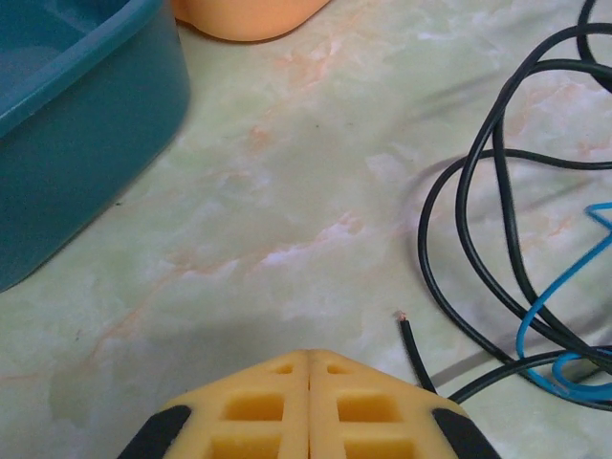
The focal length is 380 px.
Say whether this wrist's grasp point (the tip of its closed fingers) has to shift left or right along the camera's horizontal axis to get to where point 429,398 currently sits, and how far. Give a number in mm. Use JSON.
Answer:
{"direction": "right", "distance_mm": 21}

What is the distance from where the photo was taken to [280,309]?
13.4cm

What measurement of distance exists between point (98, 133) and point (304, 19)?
4.93 inches

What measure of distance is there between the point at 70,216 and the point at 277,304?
0.080 meters

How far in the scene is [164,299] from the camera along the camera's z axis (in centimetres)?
13.5

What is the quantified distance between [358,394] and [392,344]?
62 millimetres

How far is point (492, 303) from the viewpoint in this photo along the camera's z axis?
134 mm

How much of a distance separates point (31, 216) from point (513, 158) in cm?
18.3

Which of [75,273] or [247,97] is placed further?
[247,97]

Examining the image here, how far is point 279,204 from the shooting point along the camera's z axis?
0.500 ft

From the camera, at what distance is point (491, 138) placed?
0.540 ft

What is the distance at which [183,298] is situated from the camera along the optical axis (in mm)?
135

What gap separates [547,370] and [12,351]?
0.593 ft

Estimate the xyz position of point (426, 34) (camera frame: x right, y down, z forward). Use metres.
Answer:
(0.064, -0.102, 0.196)

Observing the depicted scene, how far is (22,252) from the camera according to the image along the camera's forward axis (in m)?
0.123

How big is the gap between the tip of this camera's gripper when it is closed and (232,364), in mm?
43

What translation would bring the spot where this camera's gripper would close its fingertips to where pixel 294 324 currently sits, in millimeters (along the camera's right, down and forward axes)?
(-5, 4, 36)

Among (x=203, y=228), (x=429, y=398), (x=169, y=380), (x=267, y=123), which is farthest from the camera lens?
(x=267, y=123)

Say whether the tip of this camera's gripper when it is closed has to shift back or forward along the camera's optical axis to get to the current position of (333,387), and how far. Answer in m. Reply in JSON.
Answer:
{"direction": "back", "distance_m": 0.025}

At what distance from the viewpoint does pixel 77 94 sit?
0.340 ft

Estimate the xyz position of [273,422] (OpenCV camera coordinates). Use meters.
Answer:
(-0.005, 0.031, 0.059)

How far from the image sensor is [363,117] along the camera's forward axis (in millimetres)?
172

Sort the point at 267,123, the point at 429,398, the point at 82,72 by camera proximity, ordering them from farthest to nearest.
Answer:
the point at 267,123 → the point at 82,72 → the point at 429,398

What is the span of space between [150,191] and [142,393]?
0.078 m

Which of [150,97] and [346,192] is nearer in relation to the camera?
[150,97]

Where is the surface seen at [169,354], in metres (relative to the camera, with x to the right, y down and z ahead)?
(-0.046, 0.043, 0.127)

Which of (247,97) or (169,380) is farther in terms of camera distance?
(247,97)
